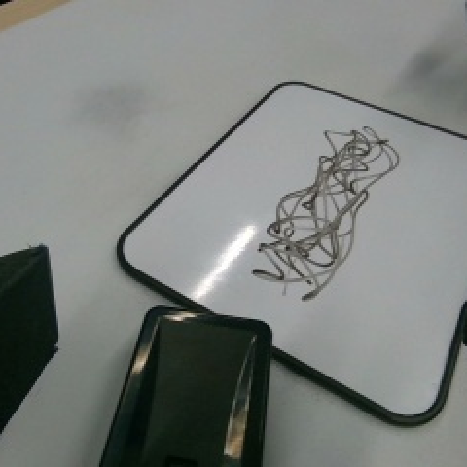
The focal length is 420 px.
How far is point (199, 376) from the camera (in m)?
0.145
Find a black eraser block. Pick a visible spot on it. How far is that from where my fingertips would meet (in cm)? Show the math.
Where the fingertips would meet: pixel (258, 261), depth ≈ 11.4 cm
Black eraser block: pixel (191, 401), depth ≈ 13.9 cm
Ahead = object depth - fingertip depth = 13.9 - 11.4 = 2.5 cm
Right of the fingertips ≈ -2.0 cm
Down from the fingertips ≈ 4.8 cm
Total distance = √(ahead² + right² + down²) = √(2.5² + (-2.0)² + 4.8²) = 5.8 cm
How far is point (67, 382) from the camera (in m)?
0.172
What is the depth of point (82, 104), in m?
0.303
